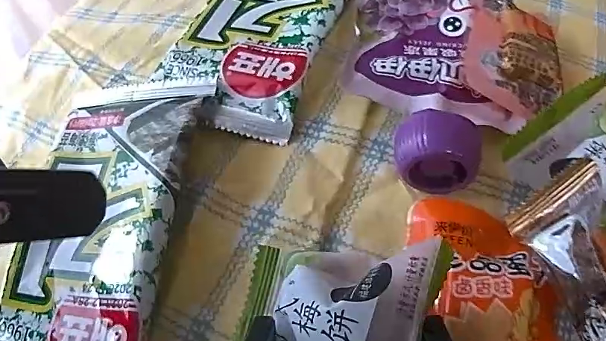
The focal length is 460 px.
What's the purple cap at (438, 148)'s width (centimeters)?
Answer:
~3.0 cm
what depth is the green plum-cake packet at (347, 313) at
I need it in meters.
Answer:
~0.111 m
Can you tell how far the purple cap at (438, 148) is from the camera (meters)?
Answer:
~0.150 m
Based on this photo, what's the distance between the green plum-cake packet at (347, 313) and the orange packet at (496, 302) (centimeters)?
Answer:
~5.2 cm
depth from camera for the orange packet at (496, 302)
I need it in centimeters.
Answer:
~13.5 cm
